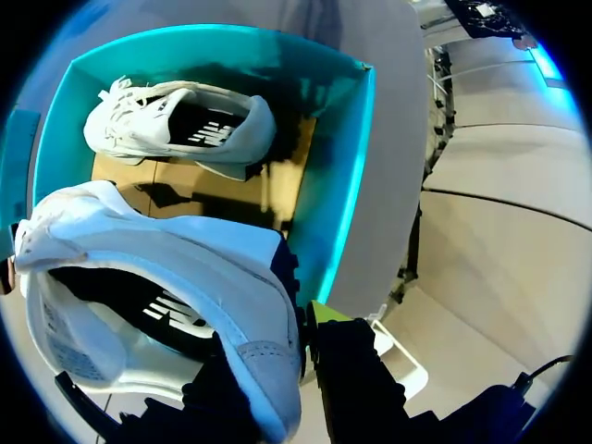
Between the spot at pixel (184, 286) and the spot at pixel (441, 219), the one closer to the camera is the spot at pixel (184, 286).
Relative to the camera, the spot at pixel (346, 213) sits at a depth of fourteen centimetres.
The additional distance from the camera to the spot at pixel (421, 276), beyond the spot at pixel (252, 193), is ninety-three centimetres.
The z-distance from the camera to the spot at pixel (374, 88) is thirteen centimetres.
From the lens, the spot at pixel (437, 269) is about one hundred two centimetres away.
In the real scene, the spot at pixel (252, 193) and the spot at pixel (374, 88) are separated by nineteen centimetres, point to point.
The distance from the spot at pixel (421, 276) to the spot at pixel (441, 219) is forty-seven centimetres.
